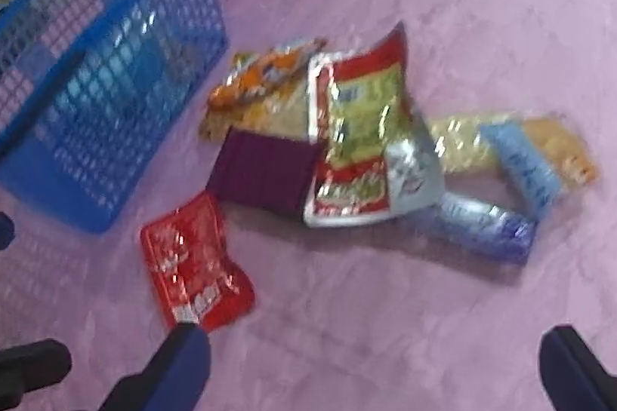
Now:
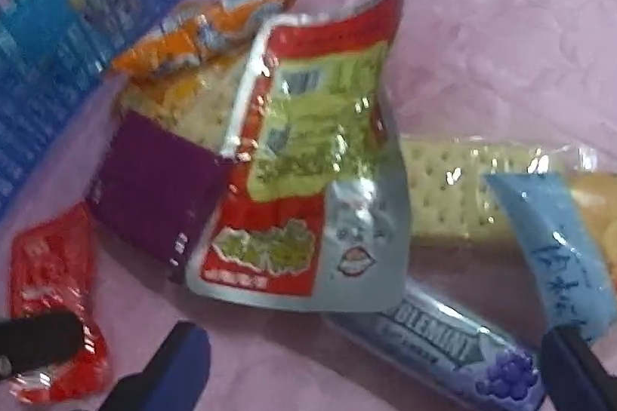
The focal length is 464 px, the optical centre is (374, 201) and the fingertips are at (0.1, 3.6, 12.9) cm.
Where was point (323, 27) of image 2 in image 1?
[352, 60]
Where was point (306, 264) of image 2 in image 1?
[381, 193]
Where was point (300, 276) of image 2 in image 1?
[379, 200]
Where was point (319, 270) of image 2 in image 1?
[390, 194]
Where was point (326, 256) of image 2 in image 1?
[393, 186]
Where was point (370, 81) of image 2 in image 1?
[393, 88]
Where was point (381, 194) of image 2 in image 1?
[418, 147]
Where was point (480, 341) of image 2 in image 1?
[491, 213]
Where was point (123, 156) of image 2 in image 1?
[235, 156]
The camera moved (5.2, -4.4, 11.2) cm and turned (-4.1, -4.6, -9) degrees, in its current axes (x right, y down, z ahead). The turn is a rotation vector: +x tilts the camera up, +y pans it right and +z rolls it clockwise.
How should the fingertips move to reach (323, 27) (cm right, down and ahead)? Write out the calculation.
Match in image 1: (352, 60)
Lens distortion: small
With the camera's turn undone = (352, 60) rotated by (4.1, 4.6, 9) degrees = (415, 24)
Parallax in x = 415 − 323 = 92 px
Pixels from centre = 415 − 374 = 41 px
Depth = (focal length × move right − pixels from centre × move ahead) ÷ parallax = (464 × 5.2 − 41 × 11.2) ÷ 92 = (2412.8 − 459.2) ÷ 92 = 1953.6 ÷ 92 = 21.2 cm
Right of the camera ≈ -2.5 cm
Down from the camera ≈ -8.4 cm
Offset = (right, down, depth) − fingertips = (-2.5, -8.4, 21.2) − (0.1, 3.6, 12.9) = (-2.6, -12.0, 8.3) cm
Would closing now pinch that exact spot? no
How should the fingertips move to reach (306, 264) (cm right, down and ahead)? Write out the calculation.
Match in image 1: (381, 193)
Lens distortion: small
With the camera's turn undone = (381, 193) rotated by (4.1, 4.6, 9) degrees = (422, 164)
Parallax in x = 422 − 306 = 116 px
Pixels from centre = 422 − 374 = 48 px
Depth = (focal length × move right − pixels from centre × move ahead) ÷ parallax = (464 × 5.2 − 48 × 11.2) ÷ 116 = (2412.8 − 537.6) ÷ 116 = 1875.2 ÷ 116 = 16.2 cm
Right of the camera = (x − centre x) × depth ÷ focal length = (306 − 374) × 16.2 ÷ 464 = -2.4 cm
Down from the camera = (y − centre y) × depth ÷ focal length = (264 − 201) × 16.2 ÷ 464 = 2.2 cm
Offset = (right, down, depth) − fingertips = (-2.4, 2.2, 16.2) − (0.1, 3.6, 12.9) = (-2.5, -1.4, 3.3) cm
Would closing now pinch that exact spot? no
